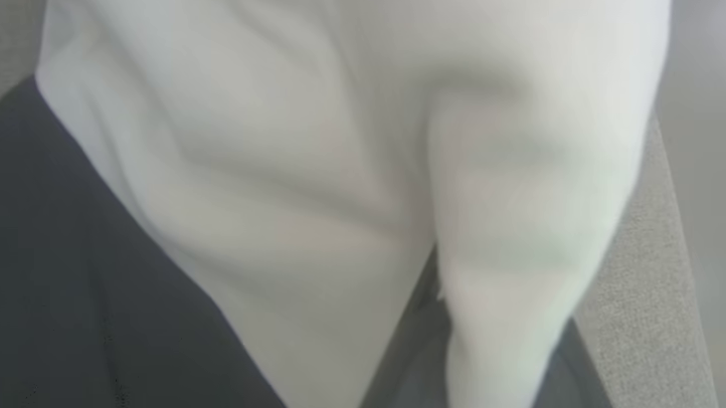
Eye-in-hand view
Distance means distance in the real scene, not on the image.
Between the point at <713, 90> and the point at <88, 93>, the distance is 32.4 in.
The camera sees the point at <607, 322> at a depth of 7.5 in.
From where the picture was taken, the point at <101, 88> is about 6.1 in away.
